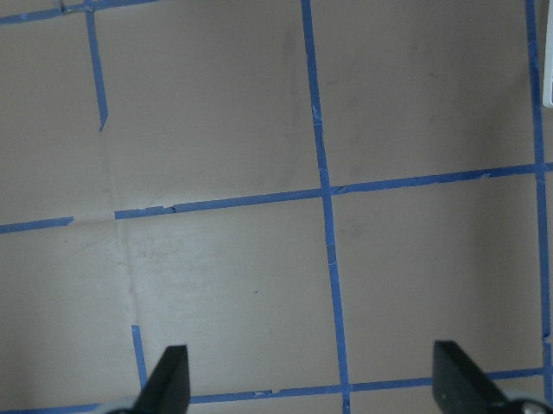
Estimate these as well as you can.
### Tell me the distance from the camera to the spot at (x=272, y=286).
Approximately 47.6 centimetres.

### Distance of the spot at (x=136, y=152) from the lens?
About 46.7 centimetres.

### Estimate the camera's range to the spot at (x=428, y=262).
The spot at (x=428, y=262) sits about 46.3 centimetres away.

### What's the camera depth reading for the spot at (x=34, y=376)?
Approximately 50.5 centimetres.

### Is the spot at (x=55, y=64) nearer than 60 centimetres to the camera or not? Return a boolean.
True

